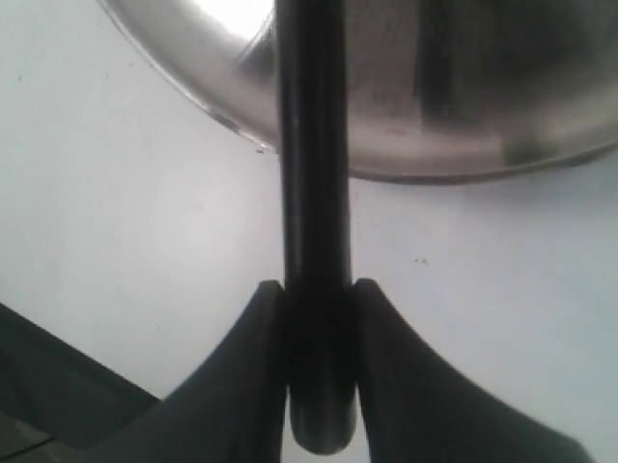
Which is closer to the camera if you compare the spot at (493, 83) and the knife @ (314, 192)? the knife @ (314, 192)
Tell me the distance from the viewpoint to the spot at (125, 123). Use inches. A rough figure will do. 9 in
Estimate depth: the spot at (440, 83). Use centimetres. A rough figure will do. 15 cm
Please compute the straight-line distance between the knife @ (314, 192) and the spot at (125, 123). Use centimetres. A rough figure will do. 15 cm
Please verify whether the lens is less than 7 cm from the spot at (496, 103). no
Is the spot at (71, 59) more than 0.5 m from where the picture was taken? no
